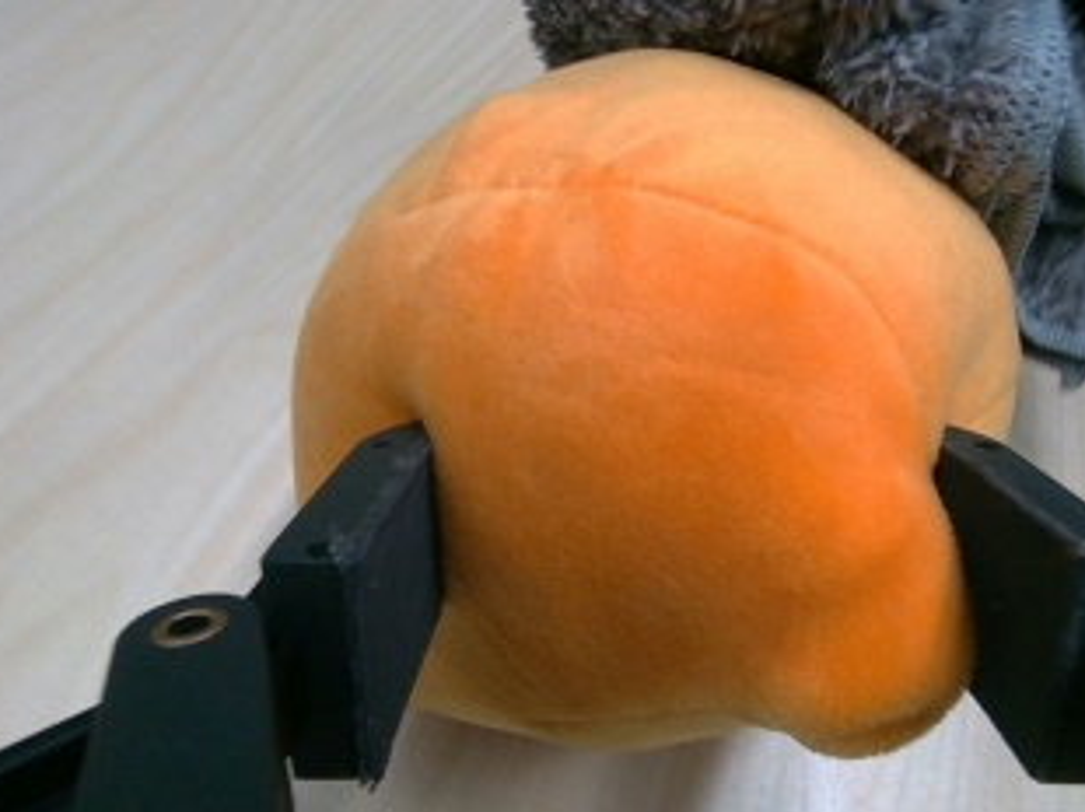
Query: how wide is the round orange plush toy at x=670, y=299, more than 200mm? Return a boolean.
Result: False
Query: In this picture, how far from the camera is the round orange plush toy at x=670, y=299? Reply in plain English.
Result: The distance from the camera to the round orange plush toy at x=670, y=299 is 7.6cm.
